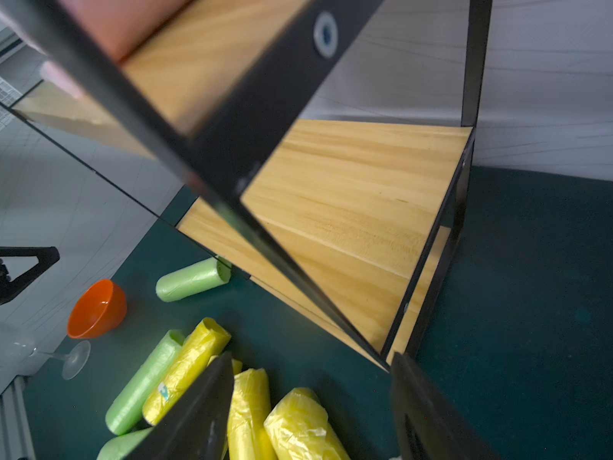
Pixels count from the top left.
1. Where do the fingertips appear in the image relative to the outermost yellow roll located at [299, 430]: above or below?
above
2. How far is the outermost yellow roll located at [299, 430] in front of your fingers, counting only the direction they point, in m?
0.092
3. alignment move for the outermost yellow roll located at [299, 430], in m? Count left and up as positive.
+0.009, -0.212
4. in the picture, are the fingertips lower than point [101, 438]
no
